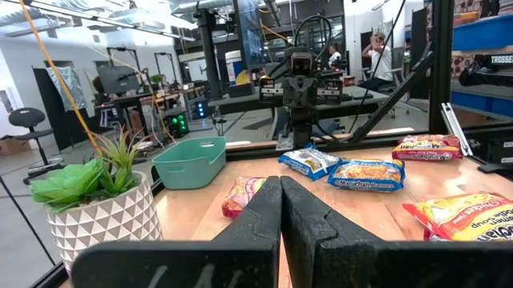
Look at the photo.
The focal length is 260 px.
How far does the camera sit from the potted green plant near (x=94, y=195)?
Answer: Approx. 12.9 inches.
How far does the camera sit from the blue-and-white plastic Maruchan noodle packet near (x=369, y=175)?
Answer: Approx. 18.9 inches.
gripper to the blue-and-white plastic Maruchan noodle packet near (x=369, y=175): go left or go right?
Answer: Right.
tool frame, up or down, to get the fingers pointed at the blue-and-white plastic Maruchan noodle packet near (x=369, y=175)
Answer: Down.
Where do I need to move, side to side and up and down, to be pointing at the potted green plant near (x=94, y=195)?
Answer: 8.6 inches left; 4.6 inches down.
